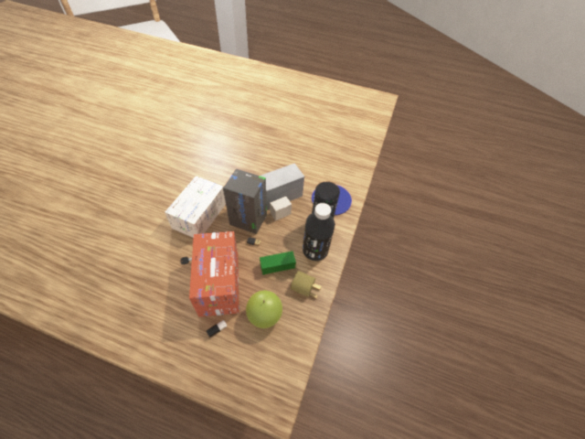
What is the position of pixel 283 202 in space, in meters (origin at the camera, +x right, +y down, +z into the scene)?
(-0.021, -0.040, 0.799)

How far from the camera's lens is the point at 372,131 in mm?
1035

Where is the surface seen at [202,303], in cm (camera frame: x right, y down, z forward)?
(-16.6, 15.4, 61.6)

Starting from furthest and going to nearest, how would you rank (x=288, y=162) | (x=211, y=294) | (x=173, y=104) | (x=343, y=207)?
(x=173, y=104)
(x=288, y=162)
(x=343, y=207)
(x=211, y=294)

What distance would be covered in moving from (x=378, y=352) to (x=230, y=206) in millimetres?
863

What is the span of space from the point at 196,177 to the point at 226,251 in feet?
0.800

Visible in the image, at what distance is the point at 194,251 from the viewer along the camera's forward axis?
25.56 inches

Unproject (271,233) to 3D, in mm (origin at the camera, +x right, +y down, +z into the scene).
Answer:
(-49, 34, 794)

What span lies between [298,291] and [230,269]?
0.499 ft

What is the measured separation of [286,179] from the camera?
0.799 metres

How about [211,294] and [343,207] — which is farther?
[343,207]

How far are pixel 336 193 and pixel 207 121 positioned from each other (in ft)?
1.790

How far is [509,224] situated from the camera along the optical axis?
1630mm

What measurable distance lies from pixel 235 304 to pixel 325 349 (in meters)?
0.725

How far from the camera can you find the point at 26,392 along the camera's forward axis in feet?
3.669

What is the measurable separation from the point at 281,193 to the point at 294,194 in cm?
4.3

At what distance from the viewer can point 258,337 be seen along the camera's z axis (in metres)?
0.650

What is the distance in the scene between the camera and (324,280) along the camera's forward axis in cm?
72.8

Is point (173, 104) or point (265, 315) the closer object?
point (265, 315)

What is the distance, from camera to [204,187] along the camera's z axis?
78.5cm

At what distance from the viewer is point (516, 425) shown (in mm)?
1123

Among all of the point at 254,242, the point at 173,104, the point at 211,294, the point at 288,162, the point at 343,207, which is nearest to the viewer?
the point at 211,294

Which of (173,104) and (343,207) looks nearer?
(343,207)
